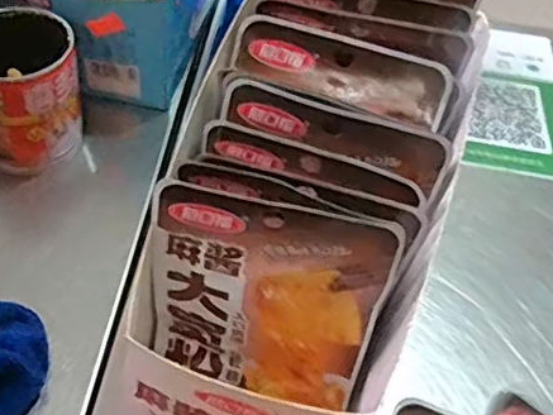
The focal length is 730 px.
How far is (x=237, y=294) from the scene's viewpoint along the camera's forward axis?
27.7 cm

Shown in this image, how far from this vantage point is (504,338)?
0.39 meters

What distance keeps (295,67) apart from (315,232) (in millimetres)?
81

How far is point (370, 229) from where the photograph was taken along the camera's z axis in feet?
0.82

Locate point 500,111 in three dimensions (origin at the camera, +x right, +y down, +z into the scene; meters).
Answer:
(0.147, -0.064, 0.496)

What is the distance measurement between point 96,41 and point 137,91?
0.05 meters

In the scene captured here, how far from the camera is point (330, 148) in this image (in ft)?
0.92

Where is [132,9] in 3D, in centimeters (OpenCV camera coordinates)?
(-8.2, -11.3, 40.2)

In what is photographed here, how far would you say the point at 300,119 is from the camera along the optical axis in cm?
28.0

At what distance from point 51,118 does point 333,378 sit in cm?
20.4

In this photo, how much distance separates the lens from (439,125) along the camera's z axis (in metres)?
0.30

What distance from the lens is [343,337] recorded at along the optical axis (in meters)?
0.29

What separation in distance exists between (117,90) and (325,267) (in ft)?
0.77

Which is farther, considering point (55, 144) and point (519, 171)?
point (519, 171)

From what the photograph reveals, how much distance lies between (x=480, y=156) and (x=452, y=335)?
139 mm

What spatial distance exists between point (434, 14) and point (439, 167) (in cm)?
6.6

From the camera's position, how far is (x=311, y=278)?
267mm

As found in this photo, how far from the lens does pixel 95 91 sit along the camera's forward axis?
1.453ft

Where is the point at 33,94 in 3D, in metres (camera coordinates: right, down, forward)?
(-0.128, -0.060, 0.368)
